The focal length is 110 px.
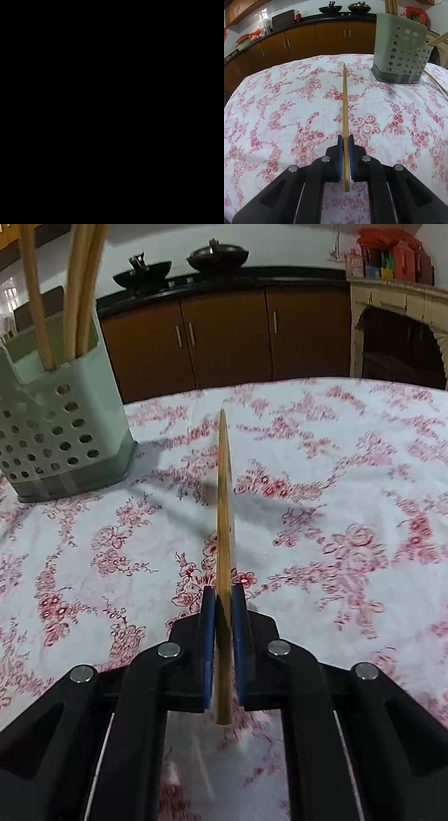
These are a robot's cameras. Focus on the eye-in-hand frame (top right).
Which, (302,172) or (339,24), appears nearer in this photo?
(302,172)

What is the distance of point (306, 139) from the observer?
0.14 m

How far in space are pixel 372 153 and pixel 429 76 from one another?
1.059ft

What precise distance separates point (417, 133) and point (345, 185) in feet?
0.41

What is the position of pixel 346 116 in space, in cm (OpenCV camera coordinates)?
(1.4, 0.6, 14.8)

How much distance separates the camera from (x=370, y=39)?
1.05 meters

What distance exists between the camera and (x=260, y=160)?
4.57 inches

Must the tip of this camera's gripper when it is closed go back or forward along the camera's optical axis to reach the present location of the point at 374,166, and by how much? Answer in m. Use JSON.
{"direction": "back", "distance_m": 0.067}

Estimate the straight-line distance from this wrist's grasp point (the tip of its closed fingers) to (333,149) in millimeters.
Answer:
41

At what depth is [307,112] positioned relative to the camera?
0.17 metres

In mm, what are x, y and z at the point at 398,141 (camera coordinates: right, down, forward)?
(82, 41, 121)

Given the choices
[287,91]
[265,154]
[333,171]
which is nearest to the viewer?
[333,171]

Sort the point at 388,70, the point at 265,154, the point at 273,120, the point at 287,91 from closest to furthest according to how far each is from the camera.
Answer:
the point at 265,154, the point at 273,120, the point at 388,70, the point at 287,91

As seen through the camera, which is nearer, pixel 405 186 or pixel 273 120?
pixel 405 186

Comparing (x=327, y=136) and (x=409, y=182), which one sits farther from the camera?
(x=327, y=136)

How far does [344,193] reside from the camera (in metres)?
0.09

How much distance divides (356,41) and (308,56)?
64.8 centimetres

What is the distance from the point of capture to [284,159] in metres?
0.12

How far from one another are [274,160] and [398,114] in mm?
197

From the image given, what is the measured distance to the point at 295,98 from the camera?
0.19 metres

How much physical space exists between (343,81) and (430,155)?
0.665 ft

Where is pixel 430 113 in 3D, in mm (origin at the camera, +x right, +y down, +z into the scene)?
(179, 3, 141)

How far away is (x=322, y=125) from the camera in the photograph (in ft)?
0.48

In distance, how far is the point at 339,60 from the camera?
276 mm

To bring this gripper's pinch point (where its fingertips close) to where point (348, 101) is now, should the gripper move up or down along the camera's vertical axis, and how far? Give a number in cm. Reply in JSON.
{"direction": "up", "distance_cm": 5.3}

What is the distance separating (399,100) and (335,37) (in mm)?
1254

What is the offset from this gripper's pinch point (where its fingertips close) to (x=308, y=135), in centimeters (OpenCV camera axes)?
(-4.9, -0.4, 1.0)
